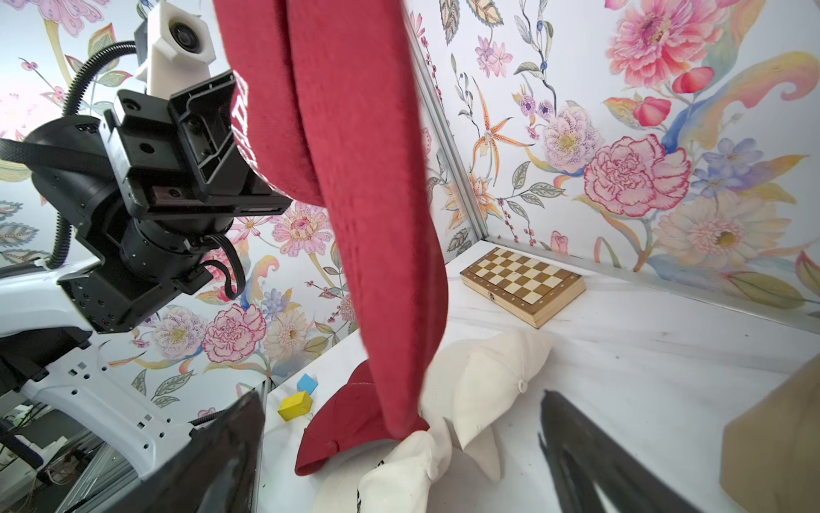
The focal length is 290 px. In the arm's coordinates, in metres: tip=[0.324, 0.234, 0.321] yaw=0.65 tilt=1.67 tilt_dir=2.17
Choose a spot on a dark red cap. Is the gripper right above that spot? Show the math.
Dark red cap: at (348, 423)
Spot straight below the gripper: below the image
Offset right in the image ≈ -0.181 m
Offset up in the image ≈ 0.225 m
Image right, in the arm's axes = (cos(yaw), sin(yaw)) = (cos(0.65), sin(0.65)) = (0.796, 0.605)
Image up, in the arm's axes = (-sin(yaw), cos(yaw)) = (-0.605, 0.796)
Move = offset right × image right + offset up × image up = -0.181 × (0.796, 0.605) + 0.225 × (-0.605, 0.796) = (-0.280, 0.070) m
Target = tip + move = (0.324, 0.234) + (-0.280, 0.070) = (0.044, 0.304) m
Distance to move = √((-0.280)² + 0.070²) = 0.289 m
Lined up (within 0.02 m)? 0.289 ≥ 0.02, so no
